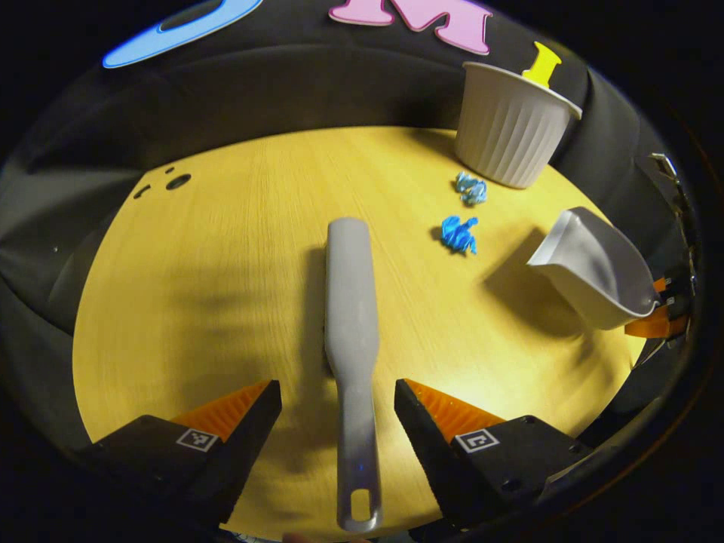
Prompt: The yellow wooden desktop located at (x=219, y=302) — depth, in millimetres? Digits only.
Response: 188

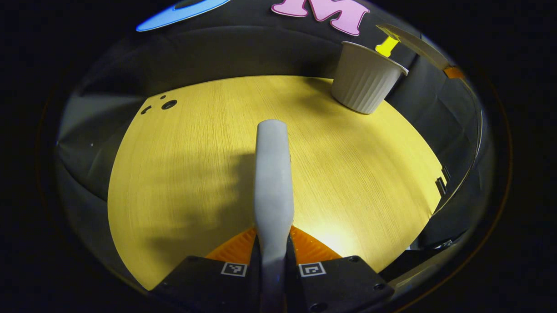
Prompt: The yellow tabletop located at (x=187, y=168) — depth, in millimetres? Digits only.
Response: 199

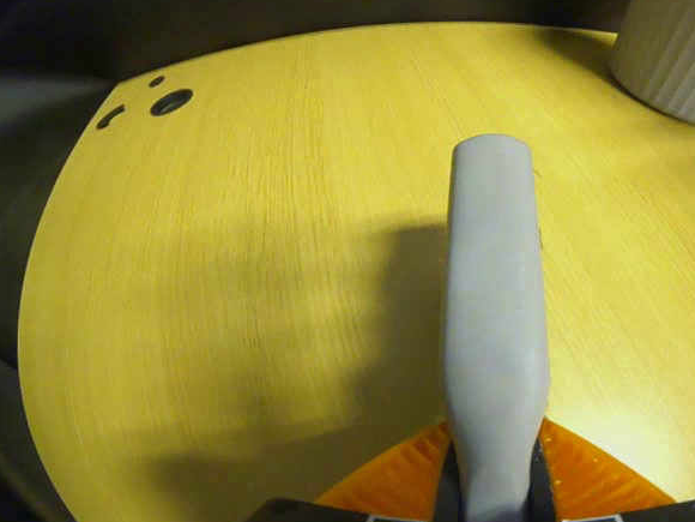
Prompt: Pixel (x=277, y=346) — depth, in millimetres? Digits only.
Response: 198

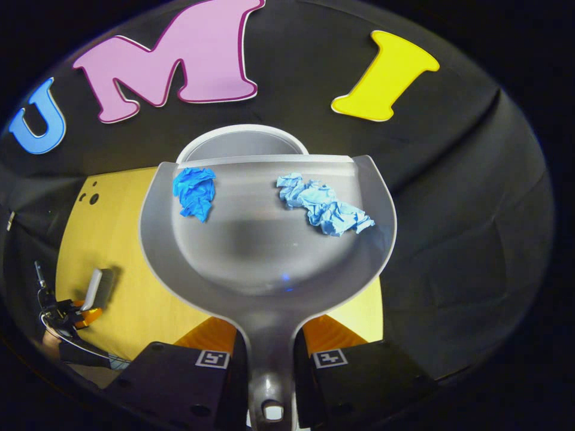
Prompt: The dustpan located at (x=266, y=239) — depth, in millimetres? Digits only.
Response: 167

